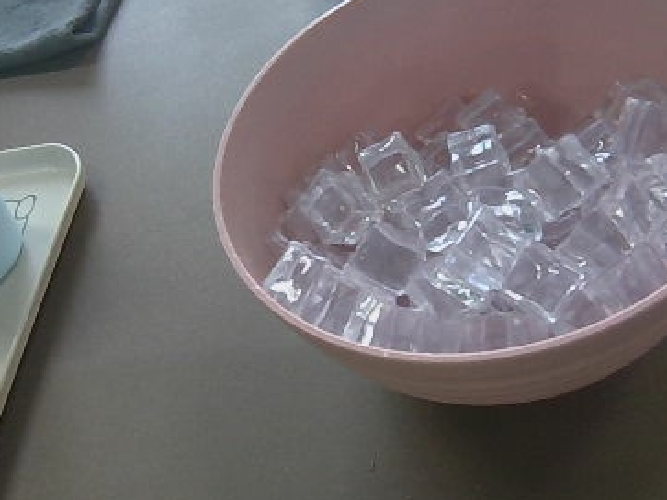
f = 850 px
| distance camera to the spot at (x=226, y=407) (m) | 0.385 |
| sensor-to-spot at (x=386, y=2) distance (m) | 0.372 |
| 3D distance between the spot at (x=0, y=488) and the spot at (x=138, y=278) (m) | 0.121 |
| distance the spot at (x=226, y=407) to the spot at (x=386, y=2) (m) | 0.192 |
